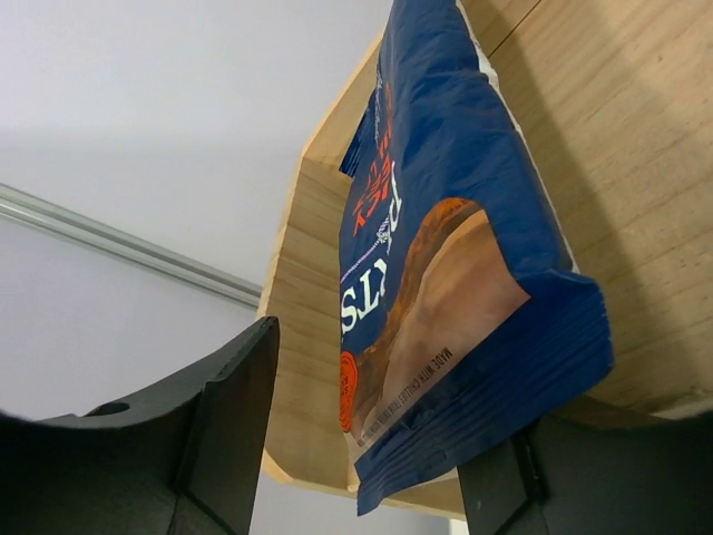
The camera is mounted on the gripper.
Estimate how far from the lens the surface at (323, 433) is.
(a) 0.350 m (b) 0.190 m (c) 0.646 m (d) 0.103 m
(b)
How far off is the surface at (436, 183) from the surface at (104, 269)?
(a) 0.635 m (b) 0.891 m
(a)
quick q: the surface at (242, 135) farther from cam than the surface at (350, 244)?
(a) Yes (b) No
(a)
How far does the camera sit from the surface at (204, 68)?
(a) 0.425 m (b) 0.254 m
(a)
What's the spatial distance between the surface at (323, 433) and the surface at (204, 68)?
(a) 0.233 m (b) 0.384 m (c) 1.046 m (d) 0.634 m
(b)
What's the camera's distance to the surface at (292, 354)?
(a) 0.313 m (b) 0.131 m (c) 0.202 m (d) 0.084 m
(c)
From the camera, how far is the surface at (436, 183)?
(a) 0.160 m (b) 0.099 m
(b)
